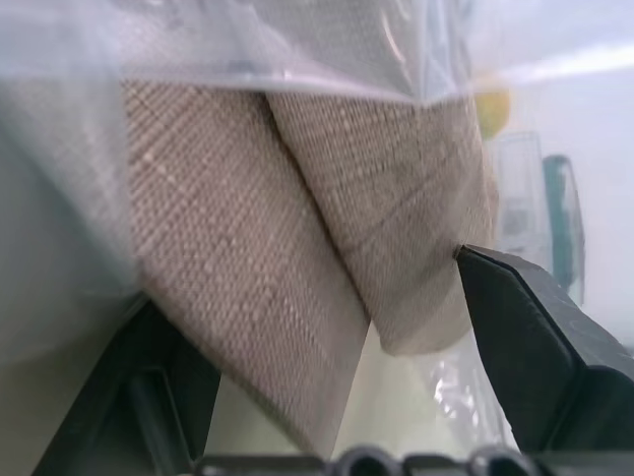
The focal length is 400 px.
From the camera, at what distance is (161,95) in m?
0.056

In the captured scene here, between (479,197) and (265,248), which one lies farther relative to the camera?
(479,197)

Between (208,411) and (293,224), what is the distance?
0.040m

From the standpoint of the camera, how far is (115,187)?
2.14 inches

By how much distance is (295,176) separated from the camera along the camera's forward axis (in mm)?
68

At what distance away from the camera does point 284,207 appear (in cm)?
6.6

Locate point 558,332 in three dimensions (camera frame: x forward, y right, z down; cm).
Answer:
(6.4, 3.9, 1.5)

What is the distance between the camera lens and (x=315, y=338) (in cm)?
7.5

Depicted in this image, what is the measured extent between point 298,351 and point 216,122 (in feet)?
0.132

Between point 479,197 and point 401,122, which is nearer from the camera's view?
point 401,122

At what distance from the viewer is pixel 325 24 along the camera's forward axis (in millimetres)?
64

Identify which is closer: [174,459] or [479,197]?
[174,459]

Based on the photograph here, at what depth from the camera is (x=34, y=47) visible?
2.57 inches

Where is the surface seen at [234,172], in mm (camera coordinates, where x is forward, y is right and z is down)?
(59, -12, -10)

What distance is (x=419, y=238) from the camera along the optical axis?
0.289 ft

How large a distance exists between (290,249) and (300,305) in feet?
0.034

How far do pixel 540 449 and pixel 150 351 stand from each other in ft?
0.219

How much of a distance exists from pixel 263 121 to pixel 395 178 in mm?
27

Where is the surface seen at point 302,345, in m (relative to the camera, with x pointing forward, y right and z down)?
(0.071, -0.003, 0.019)

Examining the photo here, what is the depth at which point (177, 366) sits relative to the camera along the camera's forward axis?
65 millimetres

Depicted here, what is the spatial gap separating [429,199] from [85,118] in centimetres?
6.3
